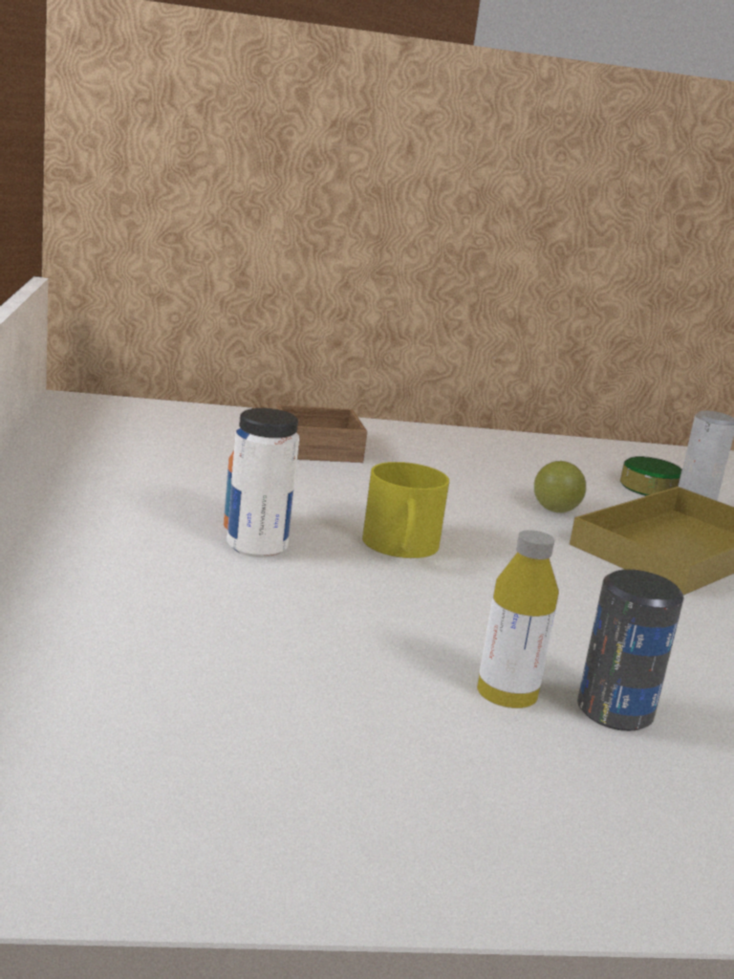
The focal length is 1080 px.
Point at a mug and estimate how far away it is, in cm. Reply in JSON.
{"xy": [405, 510], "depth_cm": 116.3}
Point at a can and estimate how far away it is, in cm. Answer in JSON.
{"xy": [649, 475], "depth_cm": 147.2}
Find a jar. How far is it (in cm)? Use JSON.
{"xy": [263, 482], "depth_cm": 110.3}
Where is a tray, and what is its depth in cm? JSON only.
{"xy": [665, 531], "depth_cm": 135.6}
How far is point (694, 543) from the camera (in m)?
1.326
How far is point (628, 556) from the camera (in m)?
1.223
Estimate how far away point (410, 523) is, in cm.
113.1
